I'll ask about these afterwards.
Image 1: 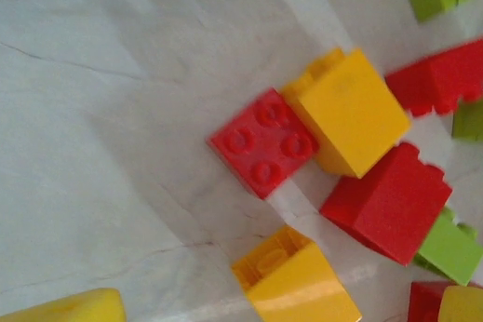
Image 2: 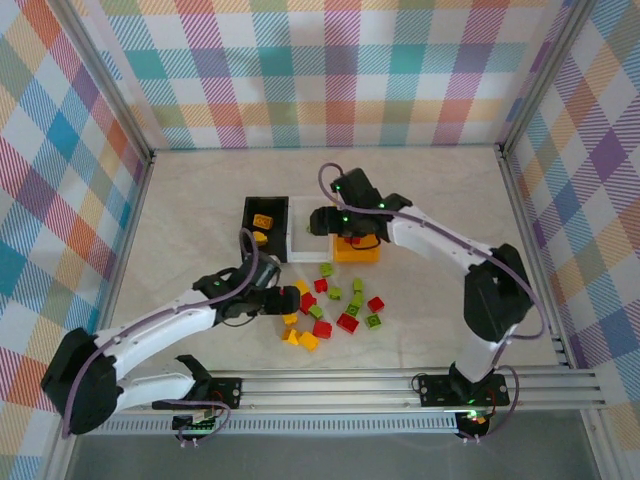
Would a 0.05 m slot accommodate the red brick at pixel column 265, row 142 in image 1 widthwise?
yes

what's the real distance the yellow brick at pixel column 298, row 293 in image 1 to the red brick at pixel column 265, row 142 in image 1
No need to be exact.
~0.06 m

